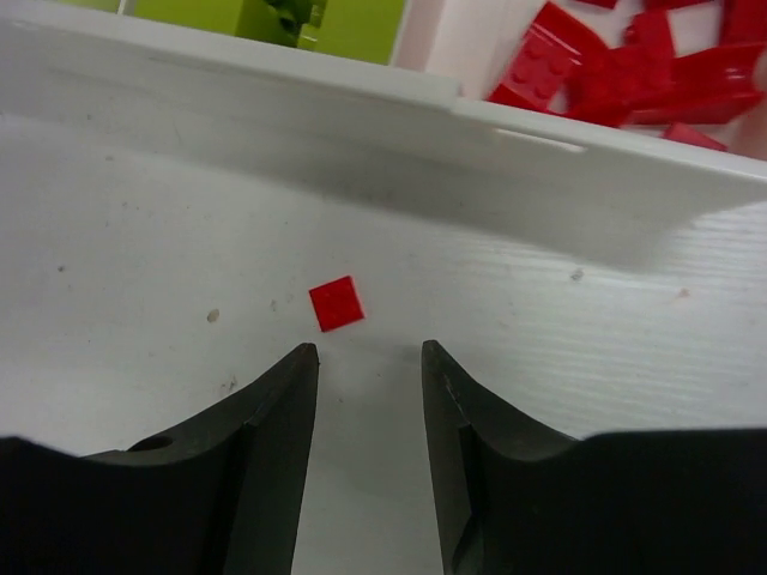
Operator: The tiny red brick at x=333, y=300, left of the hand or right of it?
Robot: left
